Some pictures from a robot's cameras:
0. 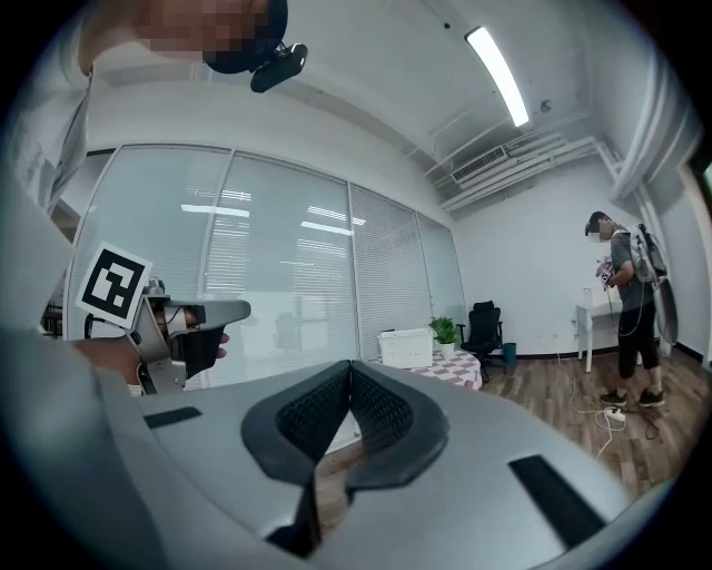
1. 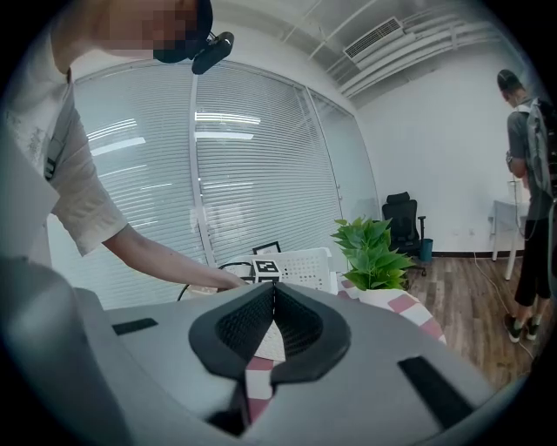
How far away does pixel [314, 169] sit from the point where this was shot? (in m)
1.00
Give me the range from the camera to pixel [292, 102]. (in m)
0.96
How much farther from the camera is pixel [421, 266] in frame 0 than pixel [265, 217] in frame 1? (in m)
1.25
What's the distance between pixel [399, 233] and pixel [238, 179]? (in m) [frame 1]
2.09
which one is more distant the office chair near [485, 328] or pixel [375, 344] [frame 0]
office chair near [485, 328]
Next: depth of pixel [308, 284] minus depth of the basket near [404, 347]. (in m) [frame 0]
0.21
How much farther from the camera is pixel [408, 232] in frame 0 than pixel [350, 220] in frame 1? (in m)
0.80
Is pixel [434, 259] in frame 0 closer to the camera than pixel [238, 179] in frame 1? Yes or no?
no
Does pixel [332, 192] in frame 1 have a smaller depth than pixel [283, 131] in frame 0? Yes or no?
yes
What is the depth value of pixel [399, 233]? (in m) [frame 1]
1.44
